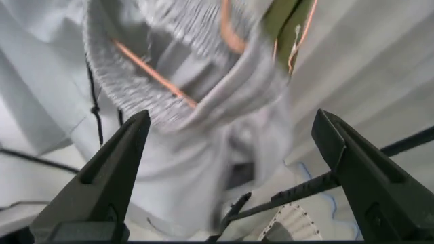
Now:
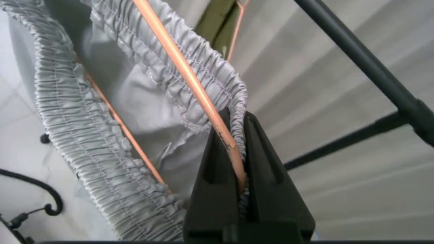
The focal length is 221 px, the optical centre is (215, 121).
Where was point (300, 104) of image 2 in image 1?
[360, 100]
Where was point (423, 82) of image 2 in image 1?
out of view
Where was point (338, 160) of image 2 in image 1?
[408, 163]
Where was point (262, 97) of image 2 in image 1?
[314, 96]
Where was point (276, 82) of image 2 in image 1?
[331, 78]
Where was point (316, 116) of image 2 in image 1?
[380, 113]
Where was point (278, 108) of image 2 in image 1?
[333, 106]
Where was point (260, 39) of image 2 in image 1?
[312, 35]
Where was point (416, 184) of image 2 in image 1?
out of view
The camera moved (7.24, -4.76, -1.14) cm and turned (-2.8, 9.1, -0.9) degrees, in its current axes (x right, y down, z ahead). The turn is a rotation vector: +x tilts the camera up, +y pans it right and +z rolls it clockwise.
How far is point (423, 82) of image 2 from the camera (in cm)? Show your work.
Match in image 1: out of view, so can't triangulate
Depth by eye ≈ 76.0 cm
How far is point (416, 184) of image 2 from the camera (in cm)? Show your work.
Match in image 1: out of view, so can't triangulate
Depth by eye ≈ 92.0 cm
